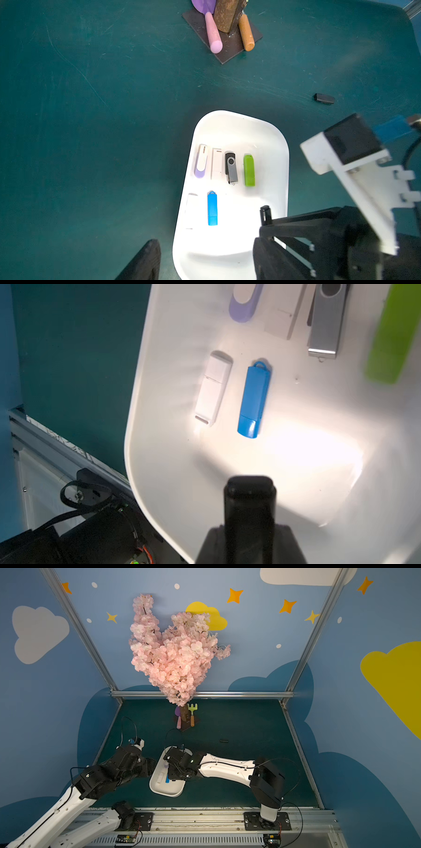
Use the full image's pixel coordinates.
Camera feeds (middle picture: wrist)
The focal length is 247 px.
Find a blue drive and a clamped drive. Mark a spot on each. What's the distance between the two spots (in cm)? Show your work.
Blue drive: pixel (253, 401), depth ~ 18.4 cm
Clamped drive: pixel (249, 500), depth ~ 8.1 cm
Difference across the image ~ 3.3 cm
Depth difference = 18.4 - 8.1 = 10.3 cm
Straight-line distance = sqrt(difference across the image**2 + depth difference**2) = sqrt(3.3**2 + 10.3**2) = 10.8 cm
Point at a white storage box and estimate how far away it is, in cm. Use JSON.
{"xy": [140, 424], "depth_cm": 18.1}
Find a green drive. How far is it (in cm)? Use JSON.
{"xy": [400, 321], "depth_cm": 13.7}
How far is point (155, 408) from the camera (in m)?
0.19
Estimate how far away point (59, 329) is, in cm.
29.2
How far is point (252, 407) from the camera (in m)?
0.18
